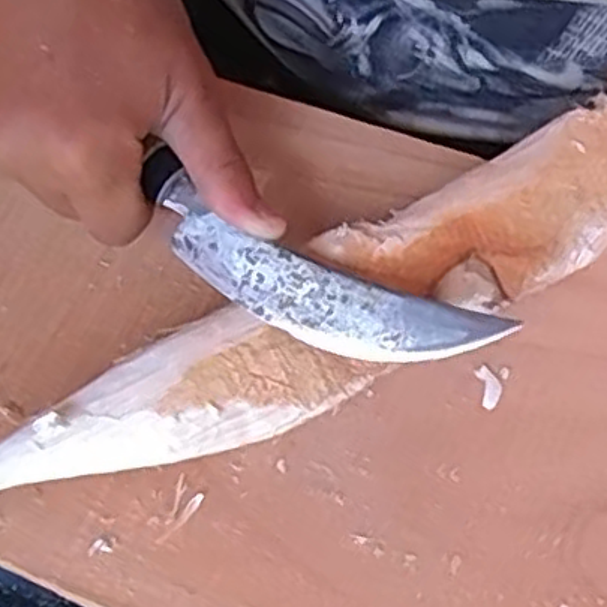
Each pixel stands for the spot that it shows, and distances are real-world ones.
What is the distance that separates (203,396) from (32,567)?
2.98 inches

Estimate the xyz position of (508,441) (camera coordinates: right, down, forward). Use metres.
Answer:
(0.066, 0.045, 0.282)

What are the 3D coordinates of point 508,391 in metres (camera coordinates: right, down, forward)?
(0.068, 0.030, 0.290)

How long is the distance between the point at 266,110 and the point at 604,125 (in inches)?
5.01

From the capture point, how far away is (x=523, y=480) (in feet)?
0.905

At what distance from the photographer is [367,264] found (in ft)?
0.926

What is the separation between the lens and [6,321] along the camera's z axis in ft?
1.017

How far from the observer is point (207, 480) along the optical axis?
0.912 feet

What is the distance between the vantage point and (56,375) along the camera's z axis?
0.980 ft

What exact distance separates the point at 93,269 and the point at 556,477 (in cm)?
17.7

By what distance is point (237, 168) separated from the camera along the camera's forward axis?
0.898 feet

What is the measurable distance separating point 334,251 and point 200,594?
11.5cm

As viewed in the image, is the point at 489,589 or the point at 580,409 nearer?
the point at 489,589

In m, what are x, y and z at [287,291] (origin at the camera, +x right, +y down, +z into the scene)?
(-0.005, -0.003, 0.273)

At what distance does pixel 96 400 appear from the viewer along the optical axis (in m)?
0.265

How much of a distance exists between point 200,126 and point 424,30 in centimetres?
12.1

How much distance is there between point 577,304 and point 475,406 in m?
0.052

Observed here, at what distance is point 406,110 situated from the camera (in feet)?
1.245

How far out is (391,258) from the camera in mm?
284

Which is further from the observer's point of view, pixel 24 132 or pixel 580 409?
pixel 580 409
